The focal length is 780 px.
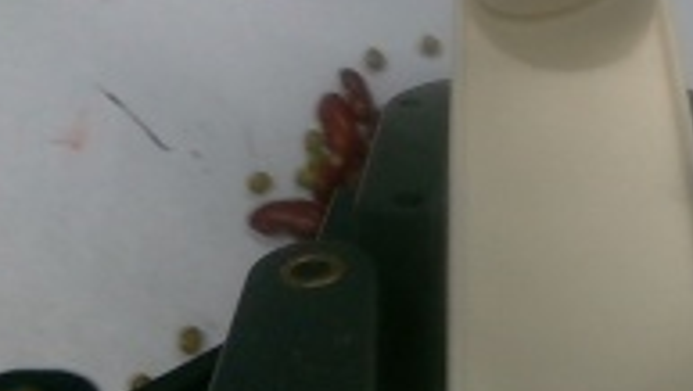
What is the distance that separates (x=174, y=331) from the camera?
0.16 metres

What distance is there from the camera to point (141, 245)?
0.17m

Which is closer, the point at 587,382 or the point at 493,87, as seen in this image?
the point at 587,382

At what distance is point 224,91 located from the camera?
190 millimetres

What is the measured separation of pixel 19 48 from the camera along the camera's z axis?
0.19 meters

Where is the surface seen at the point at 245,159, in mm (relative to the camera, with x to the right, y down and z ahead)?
(-21, -8, 180)

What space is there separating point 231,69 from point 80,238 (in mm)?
53

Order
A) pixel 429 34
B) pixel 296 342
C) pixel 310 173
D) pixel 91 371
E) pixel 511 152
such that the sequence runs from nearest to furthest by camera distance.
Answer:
1. pixel 296 342
2. pixel 511 152
3. pixel 91 371
4. pixel 310 173
5. pixel 429 34

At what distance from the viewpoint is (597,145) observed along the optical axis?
85 millimetres

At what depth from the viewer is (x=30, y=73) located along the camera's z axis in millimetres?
188

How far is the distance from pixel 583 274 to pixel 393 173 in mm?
24

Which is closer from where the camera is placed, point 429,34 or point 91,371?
point 91,371

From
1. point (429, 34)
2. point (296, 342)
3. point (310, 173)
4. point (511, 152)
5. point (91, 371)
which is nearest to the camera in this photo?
point (296, 342)

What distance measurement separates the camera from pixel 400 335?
8.0cm

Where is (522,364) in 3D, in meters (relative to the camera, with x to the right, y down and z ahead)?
(0.017, 0.016, 0.073)

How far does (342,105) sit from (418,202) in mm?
109

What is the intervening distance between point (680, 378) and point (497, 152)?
0.102 feet

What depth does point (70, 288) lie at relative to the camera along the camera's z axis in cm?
16.2

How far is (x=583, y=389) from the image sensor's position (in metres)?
0.07

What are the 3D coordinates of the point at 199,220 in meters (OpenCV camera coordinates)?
(-0.030, 0.005, 0.171)

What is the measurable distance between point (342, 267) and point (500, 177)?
0.071ft

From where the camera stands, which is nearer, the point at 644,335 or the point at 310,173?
the point at 644,335

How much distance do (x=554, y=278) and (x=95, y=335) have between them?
105 millimetres
